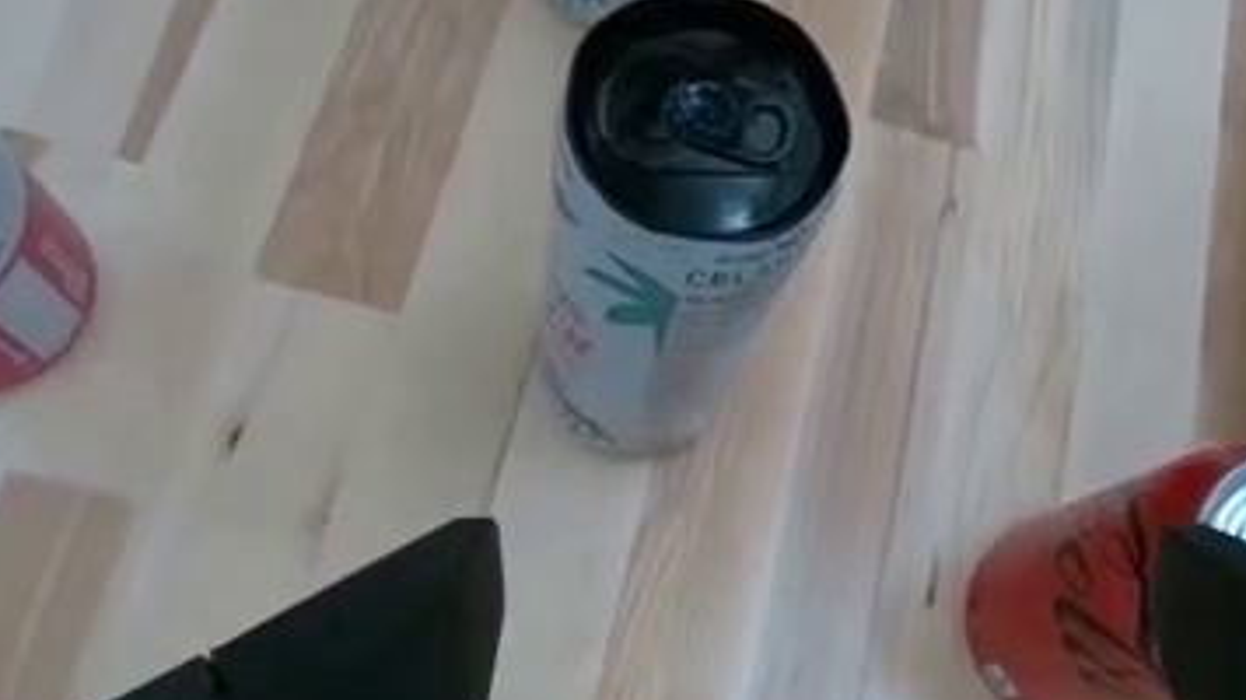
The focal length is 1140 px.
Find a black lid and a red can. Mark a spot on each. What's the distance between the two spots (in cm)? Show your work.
Black lid: at (708, 138), depth: about 21.2 cm
Red can: at (1058, 635), depth: about 28.5 cm
Gap in the image plane: about 14.0 cm
Depth gap = 28.5 - 21.2 = 7.3 cm
Straight-line distance = sqrt(gap in the image plane^2 + depth gap^2) = sqrt(14.0^2 + 7.3^2) = 15.8 cm
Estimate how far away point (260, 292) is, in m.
0.348
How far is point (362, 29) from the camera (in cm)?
38.0
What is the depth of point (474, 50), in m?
0.384
